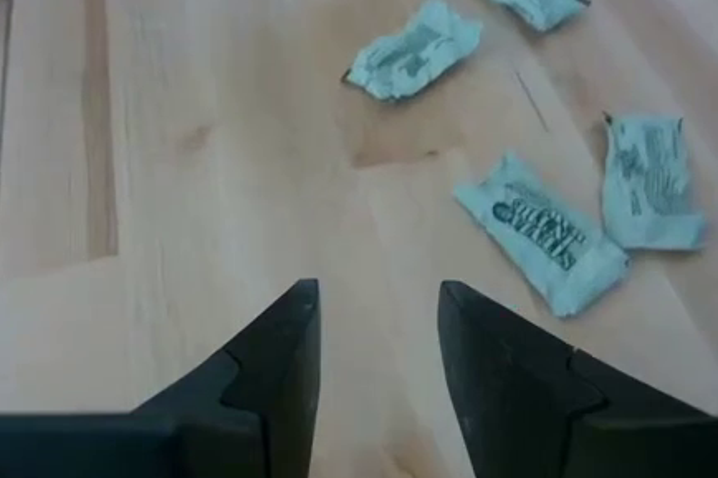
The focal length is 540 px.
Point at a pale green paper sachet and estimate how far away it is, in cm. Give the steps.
Position in the image: (568, 257)
Edge pixels: (494, 171), (599, 295)
Size in the image = sqrt((599 - 494)**2 + (295 - 171)**2) = 162 px
Physical size ~ 5.4 cm
Depth = focal length * physical size / size in the image = 540 * 5.4 / 162 = 18.0 cm
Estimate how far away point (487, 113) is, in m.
0.210
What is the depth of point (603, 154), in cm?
19.9
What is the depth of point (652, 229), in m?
0.179
